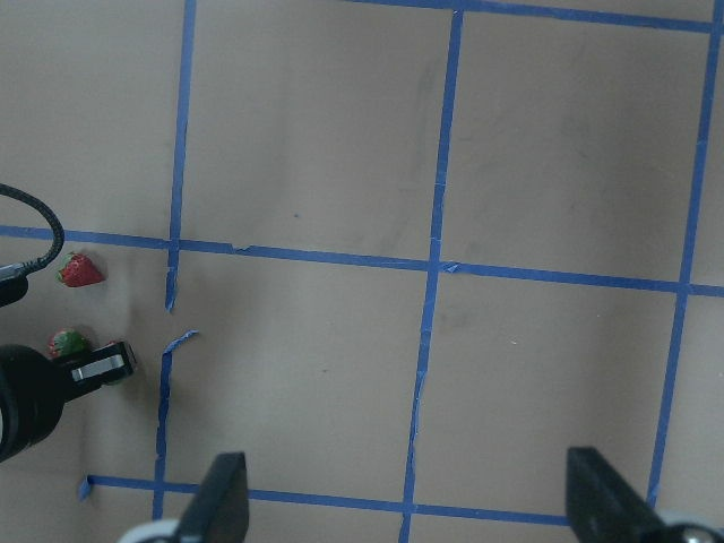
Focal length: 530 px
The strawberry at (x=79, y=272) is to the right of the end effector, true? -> No
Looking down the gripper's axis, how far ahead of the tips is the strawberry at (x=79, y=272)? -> 12.1 in
